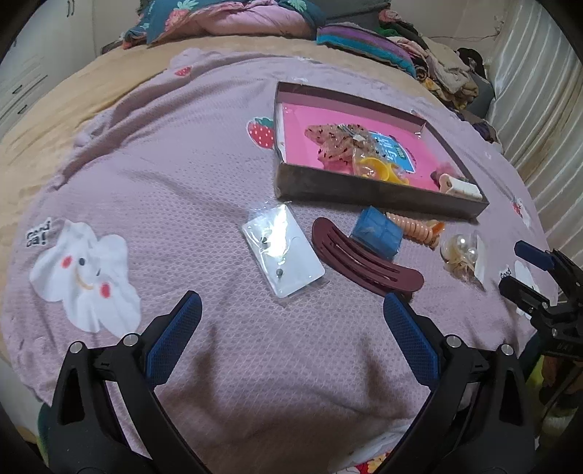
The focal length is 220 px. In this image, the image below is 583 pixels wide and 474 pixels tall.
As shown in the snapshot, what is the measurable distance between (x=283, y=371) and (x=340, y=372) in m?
0.039

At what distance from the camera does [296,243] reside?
0.552 feet

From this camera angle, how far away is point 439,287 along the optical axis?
0.603 feet

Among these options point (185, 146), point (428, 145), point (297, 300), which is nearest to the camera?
point (297, 300)

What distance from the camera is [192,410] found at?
0.103 meters

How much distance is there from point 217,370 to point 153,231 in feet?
0.392

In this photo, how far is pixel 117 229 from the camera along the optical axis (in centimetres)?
15.7

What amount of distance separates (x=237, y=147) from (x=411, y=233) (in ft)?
0.696

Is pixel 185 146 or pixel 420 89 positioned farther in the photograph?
pixel 420 89

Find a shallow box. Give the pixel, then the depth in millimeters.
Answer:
[378,189], 199 millimeters

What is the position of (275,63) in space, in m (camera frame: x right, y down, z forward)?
(-0.040, -0.414, 0.438)

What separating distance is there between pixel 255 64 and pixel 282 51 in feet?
1.095

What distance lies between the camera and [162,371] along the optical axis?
62 mm

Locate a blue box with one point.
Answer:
(377,232)

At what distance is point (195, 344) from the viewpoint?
128 mm

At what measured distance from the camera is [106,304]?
126 mm

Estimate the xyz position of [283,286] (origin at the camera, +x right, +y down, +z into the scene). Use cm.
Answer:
(-0.6, 3.9, 16.0)

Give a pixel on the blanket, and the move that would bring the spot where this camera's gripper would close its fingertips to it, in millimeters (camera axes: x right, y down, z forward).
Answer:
(164, 163), offset (-137, -109, 76)

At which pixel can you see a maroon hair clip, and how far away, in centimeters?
(364, 263), 18.0 centimeters

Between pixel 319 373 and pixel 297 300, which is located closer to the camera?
pixel 319 373

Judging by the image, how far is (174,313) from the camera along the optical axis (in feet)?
0.280

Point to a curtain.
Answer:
(539,109)
